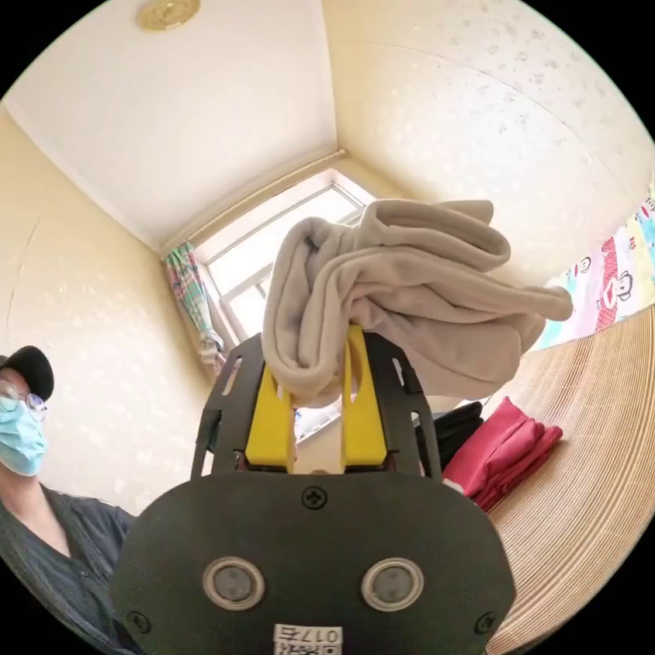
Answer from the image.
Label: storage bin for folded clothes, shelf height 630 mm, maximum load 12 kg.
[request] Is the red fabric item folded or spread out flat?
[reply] Folded
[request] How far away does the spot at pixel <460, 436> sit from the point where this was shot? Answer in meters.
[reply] 0.69
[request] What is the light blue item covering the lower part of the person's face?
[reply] A face mask
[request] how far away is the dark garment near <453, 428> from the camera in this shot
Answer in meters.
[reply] 0.69
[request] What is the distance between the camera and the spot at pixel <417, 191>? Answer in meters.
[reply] 1.87
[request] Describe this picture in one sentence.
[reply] A black and yellow gripper holds up a folded beige piece of fabric in a room with a bright window, while a person in a cap and face mask is at the left.
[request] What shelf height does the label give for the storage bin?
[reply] The label gives a shelf height of 630 mm.
